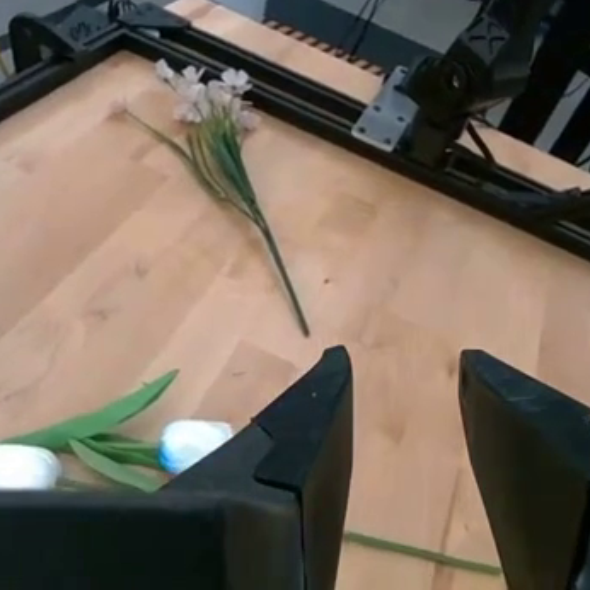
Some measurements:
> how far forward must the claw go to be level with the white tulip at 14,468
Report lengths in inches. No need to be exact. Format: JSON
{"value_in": 6}
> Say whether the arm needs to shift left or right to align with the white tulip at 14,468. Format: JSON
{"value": "left"}
